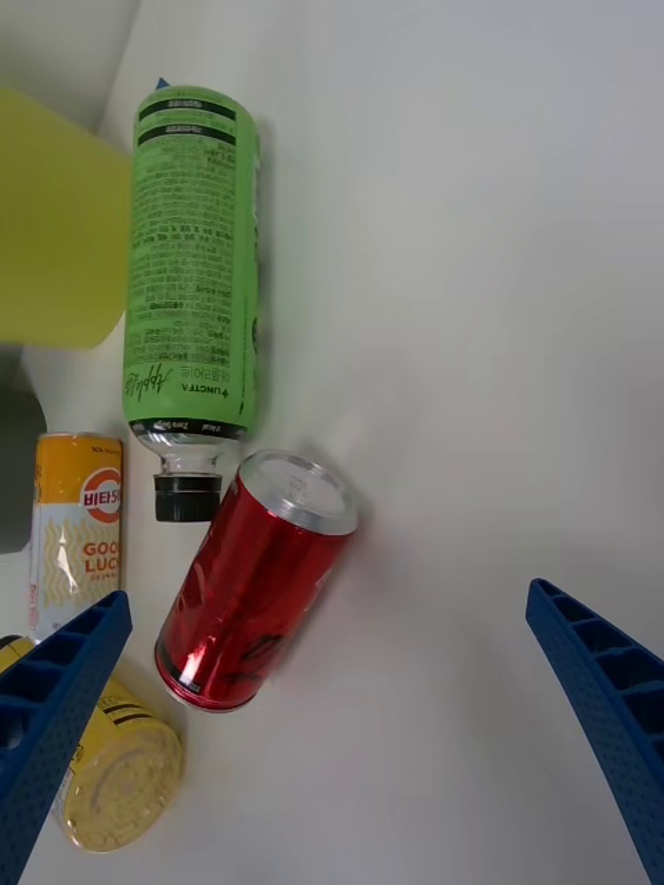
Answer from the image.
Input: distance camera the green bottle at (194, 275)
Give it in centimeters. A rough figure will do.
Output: Depth: 24 centimeters.
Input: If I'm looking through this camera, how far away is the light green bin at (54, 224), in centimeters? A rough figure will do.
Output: Looks like 34 centimeters.
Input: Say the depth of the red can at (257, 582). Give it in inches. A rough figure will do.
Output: Maybe 8 inches.
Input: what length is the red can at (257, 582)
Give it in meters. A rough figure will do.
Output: It comes to about 0.11 meters.
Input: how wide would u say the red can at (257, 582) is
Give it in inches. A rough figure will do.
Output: It's about 2 inches across.
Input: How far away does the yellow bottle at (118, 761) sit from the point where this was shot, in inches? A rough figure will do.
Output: It's about 11 inches away.
